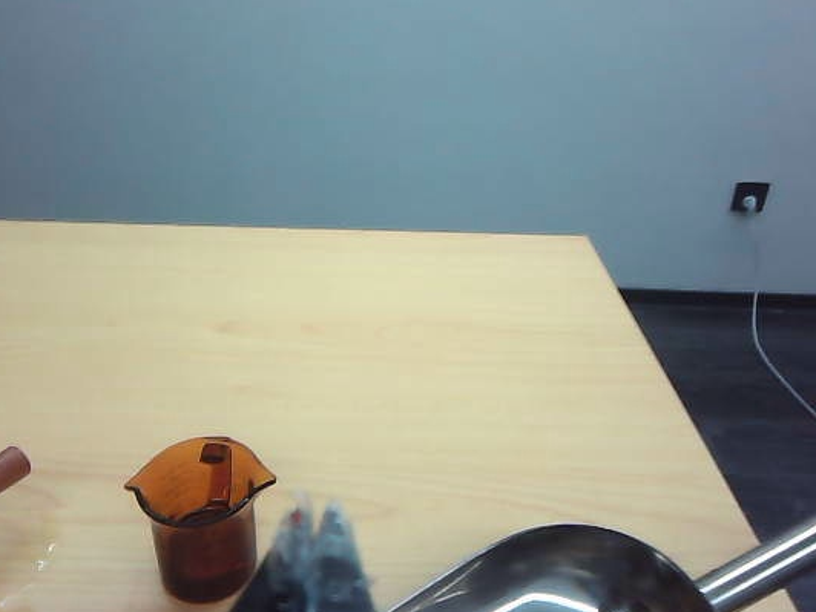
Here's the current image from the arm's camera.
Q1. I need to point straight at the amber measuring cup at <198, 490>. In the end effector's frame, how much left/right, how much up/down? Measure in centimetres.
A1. left by 9.5 centimeters / down by 22.7 centimeters

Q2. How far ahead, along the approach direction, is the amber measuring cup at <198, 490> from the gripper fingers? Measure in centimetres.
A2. roughly 19.2 centimeters

